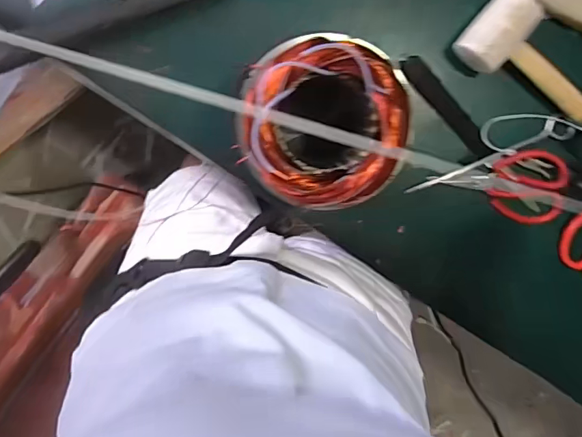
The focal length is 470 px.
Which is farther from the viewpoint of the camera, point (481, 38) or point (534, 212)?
point (534, 212)

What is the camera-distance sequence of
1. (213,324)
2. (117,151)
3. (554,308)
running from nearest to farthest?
(213,324) → (554,308) → (117,151)

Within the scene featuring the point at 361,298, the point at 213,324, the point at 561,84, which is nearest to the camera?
the point at 213,324

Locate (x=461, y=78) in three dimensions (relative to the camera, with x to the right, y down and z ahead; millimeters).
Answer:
(210, -175, 569)

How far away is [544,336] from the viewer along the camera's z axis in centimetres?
61.7

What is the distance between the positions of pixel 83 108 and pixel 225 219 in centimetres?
84.6

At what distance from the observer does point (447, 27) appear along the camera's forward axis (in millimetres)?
535

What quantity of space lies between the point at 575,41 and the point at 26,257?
2.585ft

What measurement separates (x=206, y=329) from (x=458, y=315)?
415 millimetres

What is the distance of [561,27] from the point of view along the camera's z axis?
53.5 centimetres

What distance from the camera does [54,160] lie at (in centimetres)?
123.4

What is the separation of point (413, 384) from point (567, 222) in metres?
0.316

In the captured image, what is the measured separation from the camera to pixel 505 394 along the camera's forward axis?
1318 mm

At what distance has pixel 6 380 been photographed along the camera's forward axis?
0.797 m

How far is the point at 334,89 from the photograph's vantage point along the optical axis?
1.700 feet

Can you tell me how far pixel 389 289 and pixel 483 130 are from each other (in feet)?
0.722

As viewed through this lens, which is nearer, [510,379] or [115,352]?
[115,352]

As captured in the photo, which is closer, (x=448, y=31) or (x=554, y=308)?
(x=448, y=31)

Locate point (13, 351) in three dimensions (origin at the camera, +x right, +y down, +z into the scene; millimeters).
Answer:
(-463, 216, 807)

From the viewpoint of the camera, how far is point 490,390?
4.413 feet

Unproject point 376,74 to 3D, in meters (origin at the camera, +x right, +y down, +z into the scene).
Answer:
(0.073, -0.124, 0.388)

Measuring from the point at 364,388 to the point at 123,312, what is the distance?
202 mm

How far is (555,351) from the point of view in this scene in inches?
24.08
